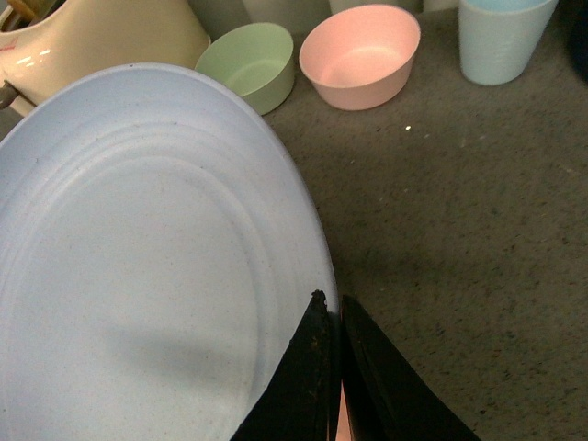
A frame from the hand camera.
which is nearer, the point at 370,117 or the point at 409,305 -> point at 409,305
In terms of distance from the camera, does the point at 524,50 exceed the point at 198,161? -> Yes
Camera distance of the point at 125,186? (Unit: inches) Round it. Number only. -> 6
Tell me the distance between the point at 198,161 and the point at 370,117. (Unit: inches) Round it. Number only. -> 10
